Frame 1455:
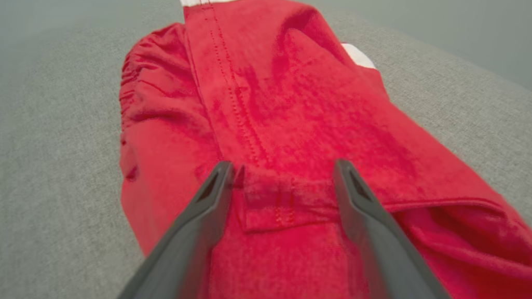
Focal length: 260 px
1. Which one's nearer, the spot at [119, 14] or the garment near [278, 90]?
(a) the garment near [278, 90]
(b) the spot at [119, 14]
(a) the garment near [278, 90]
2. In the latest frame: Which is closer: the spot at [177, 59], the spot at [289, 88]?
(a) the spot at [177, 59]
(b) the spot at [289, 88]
(b) the spot at [289, 88]
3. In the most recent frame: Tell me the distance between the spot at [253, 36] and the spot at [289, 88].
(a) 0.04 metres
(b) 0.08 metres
(a) 0.04 metres
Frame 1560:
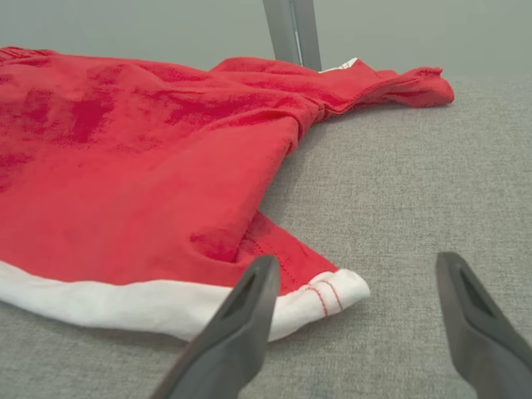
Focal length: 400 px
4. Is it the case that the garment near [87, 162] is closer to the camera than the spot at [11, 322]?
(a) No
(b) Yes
(a) No
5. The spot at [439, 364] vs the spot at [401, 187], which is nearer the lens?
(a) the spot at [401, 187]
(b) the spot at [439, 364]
(b) the spot at [439, 364]
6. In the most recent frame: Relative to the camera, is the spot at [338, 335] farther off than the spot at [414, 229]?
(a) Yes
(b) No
(b) No
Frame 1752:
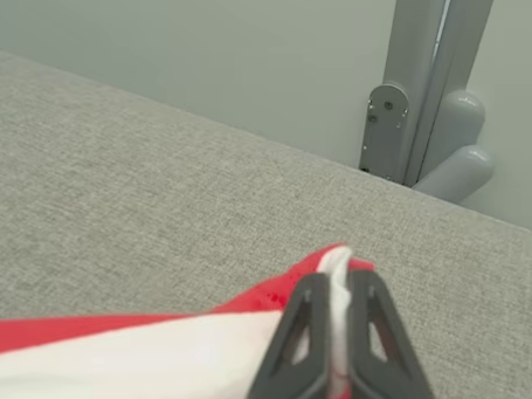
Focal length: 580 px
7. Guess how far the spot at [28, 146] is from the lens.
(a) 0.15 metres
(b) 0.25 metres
(b) 0.25 metres
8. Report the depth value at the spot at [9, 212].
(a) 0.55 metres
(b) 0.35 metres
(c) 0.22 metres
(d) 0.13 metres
(c) 0.22 metres
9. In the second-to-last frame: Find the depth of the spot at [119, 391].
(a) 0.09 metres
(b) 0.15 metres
(b) 0.15 metres
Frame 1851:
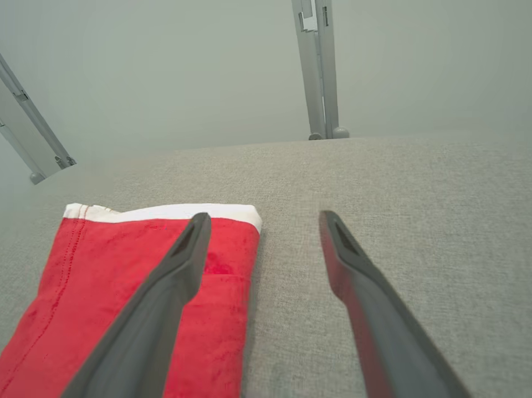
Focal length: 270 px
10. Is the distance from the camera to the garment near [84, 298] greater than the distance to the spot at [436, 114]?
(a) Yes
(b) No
(b) No
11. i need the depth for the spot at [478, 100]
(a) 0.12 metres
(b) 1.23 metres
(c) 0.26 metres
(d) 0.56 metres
(d) 0.56 metres
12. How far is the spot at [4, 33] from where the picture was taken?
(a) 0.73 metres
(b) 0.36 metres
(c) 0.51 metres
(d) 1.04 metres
(a) 0.73 metres
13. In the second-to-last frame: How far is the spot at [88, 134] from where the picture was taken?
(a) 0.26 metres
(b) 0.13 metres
(a) 0.26 metres
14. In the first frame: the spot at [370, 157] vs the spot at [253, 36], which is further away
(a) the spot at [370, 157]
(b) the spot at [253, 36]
(b) the spot at [253, 36]
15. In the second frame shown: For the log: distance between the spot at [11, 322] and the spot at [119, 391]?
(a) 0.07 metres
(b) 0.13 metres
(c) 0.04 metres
(a) 0.07 metres
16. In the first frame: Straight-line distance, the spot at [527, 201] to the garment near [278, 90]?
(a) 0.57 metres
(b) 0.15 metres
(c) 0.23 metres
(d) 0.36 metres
(b) 0.15 metres
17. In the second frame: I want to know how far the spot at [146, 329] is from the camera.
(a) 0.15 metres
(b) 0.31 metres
(a) 0.15 metres
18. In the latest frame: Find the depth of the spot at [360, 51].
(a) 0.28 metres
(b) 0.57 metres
(b) 0.57 metres
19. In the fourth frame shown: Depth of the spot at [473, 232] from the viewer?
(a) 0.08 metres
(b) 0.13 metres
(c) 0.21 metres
(c) 0.21 metres
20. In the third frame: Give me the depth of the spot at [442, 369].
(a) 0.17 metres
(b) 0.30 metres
(a) 0.17 metres
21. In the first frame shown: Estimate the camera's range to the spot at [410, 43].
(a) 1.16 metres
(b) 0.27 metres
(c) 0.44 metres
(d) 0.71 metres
(b) 0.27 metres
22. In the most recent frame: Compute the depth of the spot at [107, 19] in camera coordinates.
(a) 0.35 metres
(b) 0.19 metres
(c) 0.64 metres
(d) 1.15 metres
(c) 0.64 metres
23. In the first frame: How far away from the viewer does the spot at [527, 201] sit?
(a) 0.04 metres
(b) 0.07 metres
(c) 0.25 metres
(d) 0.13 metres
(d) 0.13 metres
